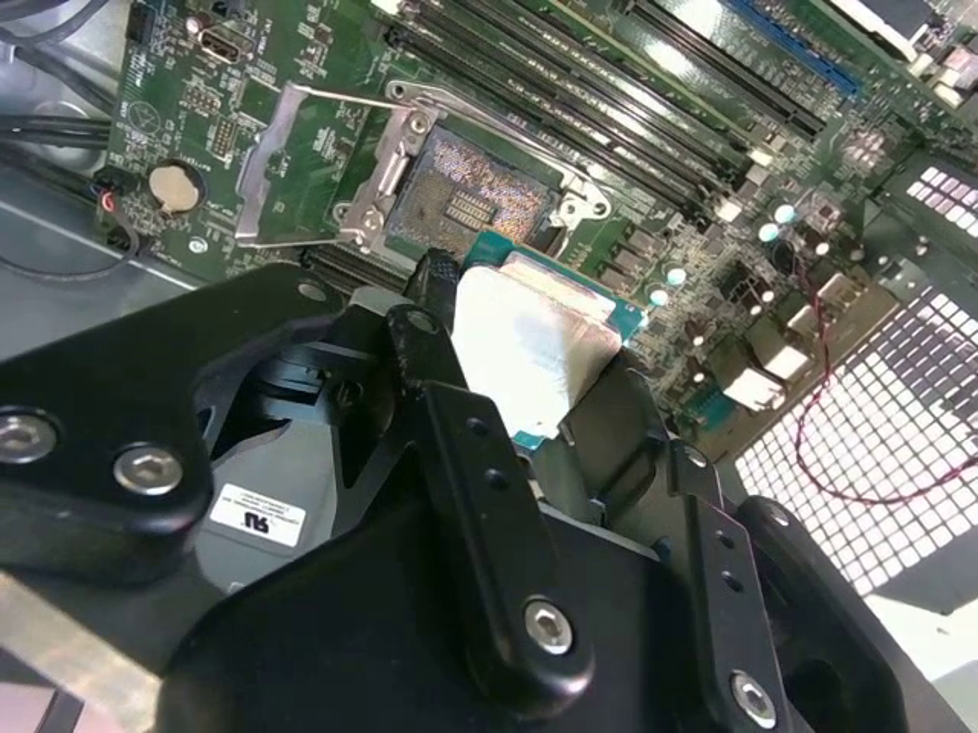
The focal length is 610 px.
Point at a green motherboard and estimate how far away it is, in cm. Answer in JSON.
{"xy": [691, 151], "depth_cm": 23.9}
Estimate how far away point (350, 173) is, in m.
0.250
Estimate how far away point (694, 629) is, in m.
0.075
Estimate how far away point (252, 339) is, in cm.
8.6
